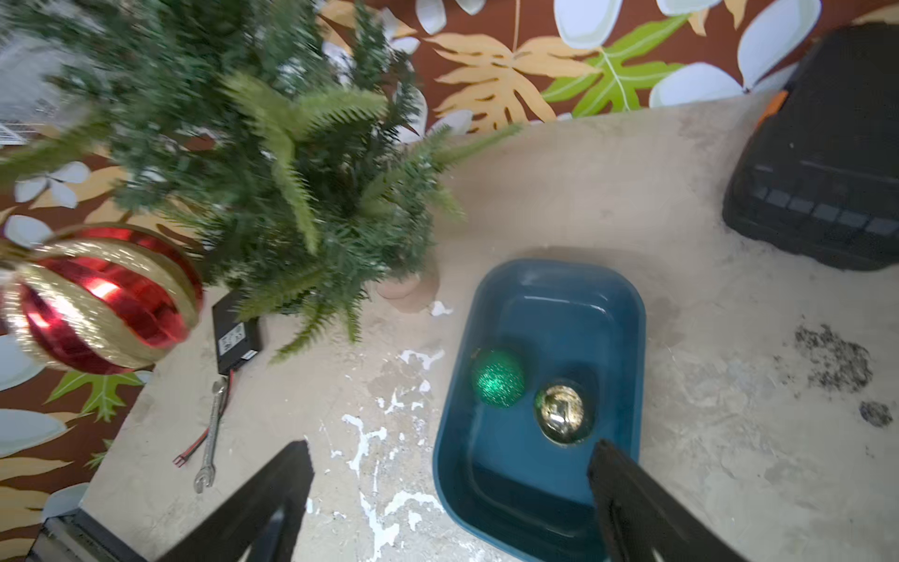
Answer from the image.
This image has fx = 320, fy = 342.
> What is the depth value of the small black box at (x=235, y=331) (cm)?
The small black box at (x=235, y=331) sits about 52.9 centimetres away.
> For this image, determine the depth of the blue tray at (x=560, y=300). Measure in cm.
Around 37.8 centimetres.
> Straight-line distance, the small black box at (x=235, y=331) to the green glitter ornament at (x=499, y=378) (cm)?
About 46.2 centimetres.
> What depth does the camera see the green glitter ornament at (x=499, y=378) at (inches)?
Roughly 12.4 inches.
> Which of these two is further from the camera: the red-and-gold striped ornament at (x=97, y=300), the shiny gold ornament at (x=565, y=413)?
My answer is the shiny gold ornament.
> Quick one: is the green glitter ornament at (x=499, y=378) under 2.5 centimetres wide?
No
